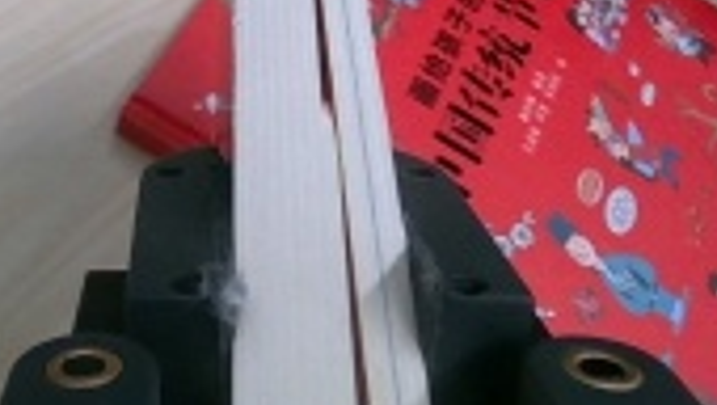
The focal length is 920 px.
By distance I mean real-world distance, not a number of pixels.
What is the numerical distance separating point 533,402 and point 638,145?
10.19 inches

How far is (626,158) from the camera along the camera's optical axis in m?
0.31

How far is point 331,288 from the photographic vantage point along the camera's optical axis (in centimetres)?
8.6

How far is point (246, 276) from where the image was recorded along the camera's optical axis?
3.34 inches

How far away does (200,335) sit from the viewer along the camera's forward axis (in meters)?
0.08

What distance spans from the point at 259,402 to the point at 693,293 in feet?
0.82

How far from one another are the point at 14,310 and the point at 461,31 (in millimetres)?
169

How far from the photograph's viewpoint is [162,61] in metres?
0.26

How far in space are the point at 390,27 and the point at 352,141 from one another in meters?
0.21

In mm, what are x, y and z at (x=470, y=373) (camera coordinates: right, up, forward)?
(9, -15, 82)

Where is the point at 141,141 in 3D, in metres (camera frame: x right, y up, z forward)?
(-0.062, 0.017, 0.254)

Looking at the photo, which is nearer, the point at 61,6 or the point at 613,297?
the point at 61,6

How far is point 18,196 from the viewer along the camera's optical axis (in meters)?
0.24

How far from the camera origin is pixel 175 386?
0.257 ft

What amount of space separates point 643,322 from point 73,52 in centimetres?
18.7

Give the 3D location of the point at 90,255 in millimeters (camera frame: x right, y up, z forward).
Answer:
(-72, -14, 239)

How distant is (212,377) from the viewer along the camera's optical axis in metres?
0.08

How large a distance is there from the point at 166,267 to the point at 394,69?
217 mm

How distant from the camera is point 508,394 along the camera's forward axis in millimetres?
83
